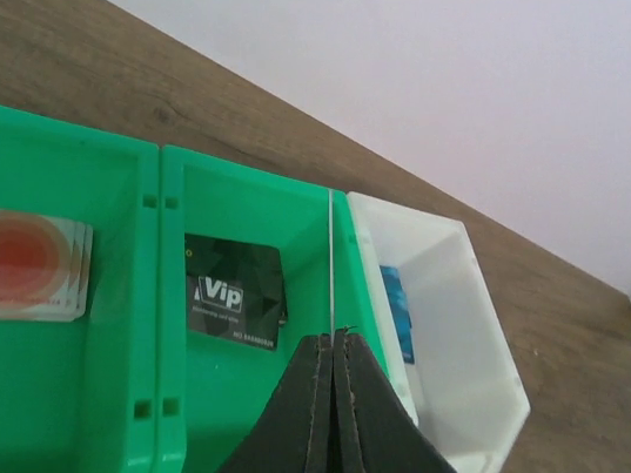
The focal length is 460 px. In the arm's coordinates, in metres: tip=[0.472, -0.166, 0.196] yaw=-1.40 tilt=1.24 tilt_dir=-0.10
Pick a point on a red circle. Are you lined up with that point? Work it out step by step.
Red circle: pixel (14, 259)
Spot straight below the gripper: (152, 452)
Error right in the image ≈ -0.067 m
Error up in the image ≈ 0.091 m
Image right, in the arm's axes = (cos(yaw), sin(yaw)) = (cos(-1.40), sin(-1.40)) = (0.170, -0.985)
Image up, in the arm's axes = (-sin(yaw), cos(yaw)) = (0.985, 0.170)
Move = error right * image right + error up * image up = -0.067 * (0.170, -0.985) + 0.091 * (0.985, 0.170) = (0.078, 0.081) m
New position = tip + move = (0.472, -0.166) + (0.078, 0.081) = (0.550, -0.085) m
Distance to move = sqrt(0.078^2 + 0.081^2) = 0.112 m
Lined up (within 0.02 m)? 0.112 >= 0.02, so no
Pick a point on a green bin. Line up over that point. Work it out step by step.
Green bin: pixel (214, 385)
Spot straight below the gripper: (152, 452)
Error right in the image ≈ 0.051 m
Error up in the image ≈ 0.052 m
Image right, in the arm's axes = (cos(yaw), sin(yaw)) = (cos(-1.40), sin(-1.40)) = (0.170, -0.985)
Image up, in the arm's axes = (-sin(yaw), cos(yaw)) = (0.985, 0.170)
Move = error right * image right + error up * image up = 0.051 * (0.170, -0.985) + 0.052 * (0.985, 0.170) = (0.060, -0.041) m
New position = tip + move = (0.472, -0.166) + (0.060, -0.041) = (0.532, -0.207) m
Distance to move = sqrt(0.060^2 + (-0.041)^2) = 0.073 m
Already lined up (within 0.02 m)? 0.073 >= 0.02, so no
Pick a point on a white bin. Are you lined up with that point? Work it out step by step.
White bin: pixel (477, 367)
Spot straight below the gripper: (152, 452)
Error right in the image ≈ 0.224 m
Error up in the image ≈ 0.084 m
Image right, in the arm's axes = (cos(yaw), sin(yaw)) = (cos(-1.40), sin(-1.40)) = (0.170, -0.985)
Image up, in the arm's axes = (-sin(yaw), cos(yaw)) = (0.985, 0.170)
Move = error right * image right + error up * image up = 0.224 * (0.170, -0.985) + 0.084 * (0.985, 0.170) = (0.121, -0.206) m
New position = tip + move = (0.472, -0.166) + (0.121, -0.206) = (0.593, -0.372) m
Distance to move = sqrt(0.121^2 + (-0.206)^2) = 0.239 m
Lined up (within 0.02 m)? 0.239 >= 0.02, so no
